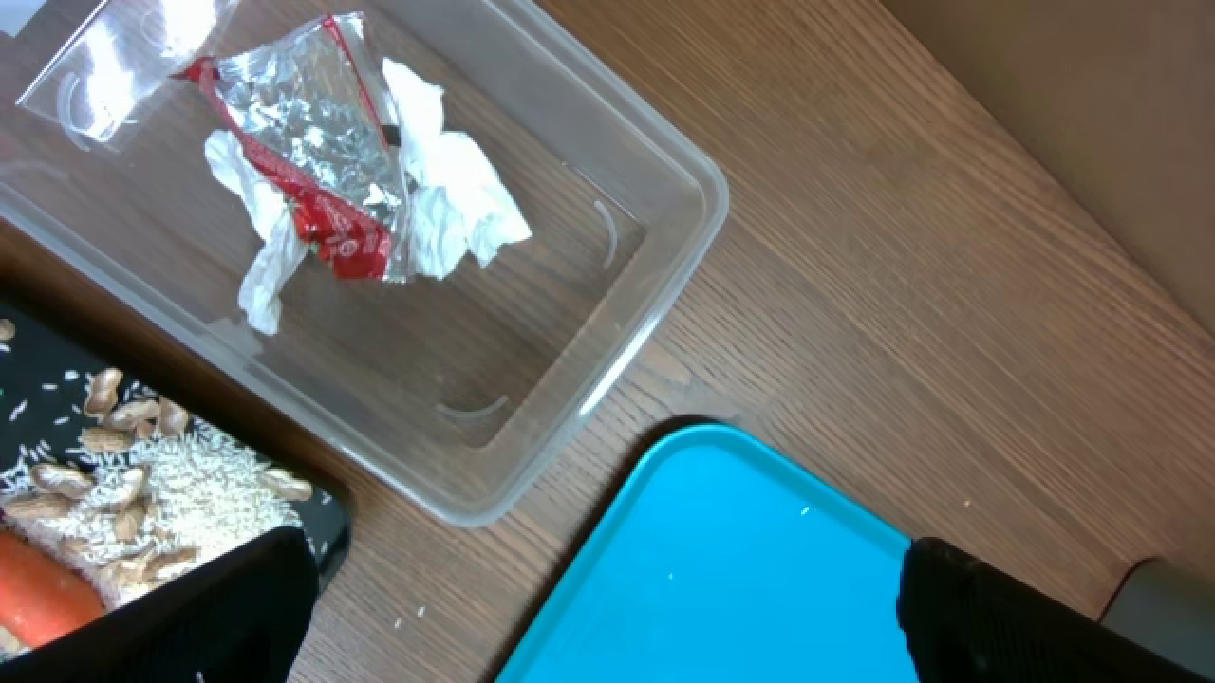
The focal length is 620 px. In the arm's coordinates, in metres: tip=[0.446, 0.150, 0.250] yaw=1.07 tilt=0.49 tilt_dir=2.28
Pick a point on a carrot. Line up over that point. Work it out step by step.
Carrot: at (48, 598)
Where the gripper would land: (524, 402)
Error right in the image ≈ -0.220 m
Error up in the image ≈ -0.087 m
Image right, in the arm's axes = (cos(yaw), sin(yaw)) = (cos(1.07), sin(1.07)) = (0.480, 0.877)
Image up, in the arm's axes = (-sin(yaw), cos(yaw)) = (-0.877, 0.480)
Move = error right × image right + error up × image up = -0.220 × (0.480, 0.877) + (-0.087) × (-0.877, 0.480) = (-0.029, -0.235) m
Goal = tip + move = (0.446, 0.150) + (-0.029, -0.235) = (0.417, -0.085) m
Length of the move = √((-0.029)² + (-0.235)²) = 0.237 m
Lined up to begin with (within 0.02 m)? 0.237 ≥ 0.02, so no
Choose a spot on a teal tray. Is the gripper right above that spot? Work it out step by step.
Teal tray: at (728, 585)
Where the gripper would land: (524, 402)
Error right in the image ≈ 0.120 m
Error up in the image ≈ -0.110 m
Image right, in the arm's axes = (cos(yaw), sin(yaw)) = (cos(1.07), sin(1.07)) = (0.480, 0.877)
Image up, in the arm's axes = (-sin(yaw), cos(yaw)) = (-0.877, 0.480)
Move = error right × image right + error up × image up = 0.120 × (0.480, 0.877) + (-0.110) × (-0.877, 0.480) = (0.154, 0.052) m
Goal = tip + move = (0.446, 0.150) + (0.154, 0.052) = (0.600, 0.202) m
Length of the move = √(0.154² + 0.052²) = 0.163 m
Lined up (within 0.02 m)? 0.163 ≥ 0.02, so no
